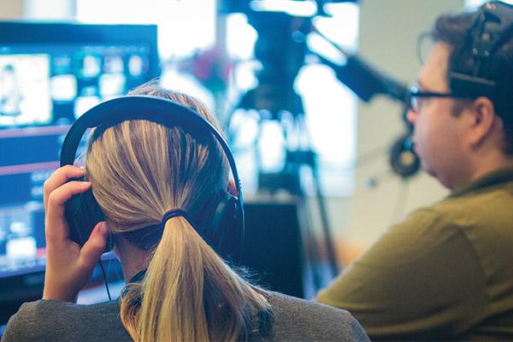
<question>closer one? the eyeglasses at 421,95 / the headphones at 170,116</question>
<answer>headphones</answer>
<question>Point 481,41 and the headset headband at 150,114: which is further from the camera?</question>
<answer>point 481,41</answer>
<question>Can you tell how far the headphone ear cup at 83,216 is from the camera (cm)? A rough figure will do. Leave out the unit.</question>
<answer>115</answer>
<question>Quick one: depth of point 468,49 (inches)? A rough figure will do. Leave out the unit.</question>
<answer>60</answer>
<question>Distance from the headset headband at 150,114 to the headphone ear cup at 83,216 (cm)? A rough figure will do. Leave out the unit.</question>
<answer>14</answer>
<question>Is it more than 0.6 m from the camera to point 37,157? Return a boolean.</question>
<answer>true</answer>
